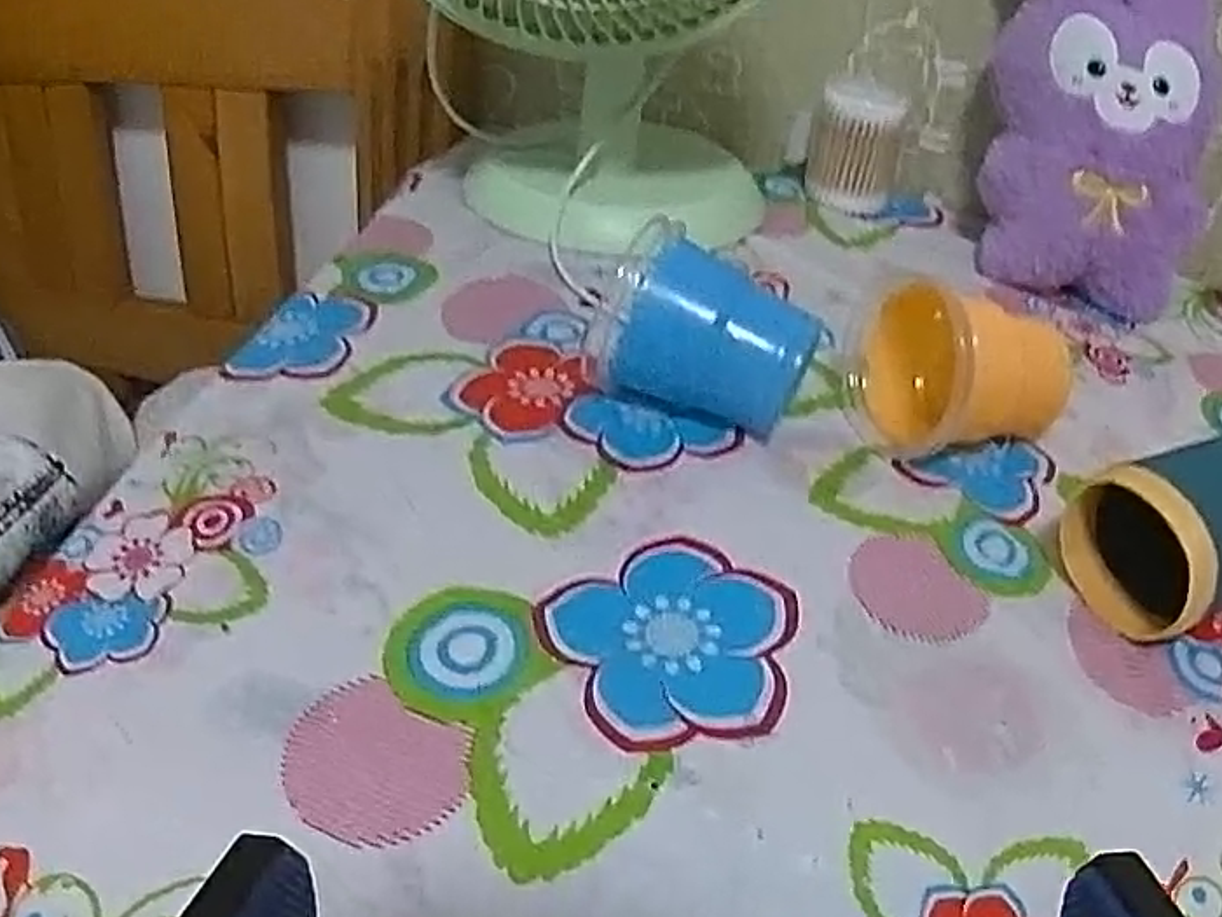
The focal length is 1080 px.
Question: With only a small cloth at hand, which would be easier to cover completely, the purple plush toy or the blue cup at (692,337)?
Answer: the blue cup

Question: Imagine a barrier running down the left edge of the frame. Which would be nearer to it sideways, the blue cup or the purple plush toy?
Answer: the blue cup

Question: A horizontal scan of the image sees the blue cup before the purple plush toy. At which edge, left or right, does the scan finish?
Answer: right

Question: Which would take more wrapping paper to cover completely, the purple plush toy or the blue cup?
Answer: the purple plush toy

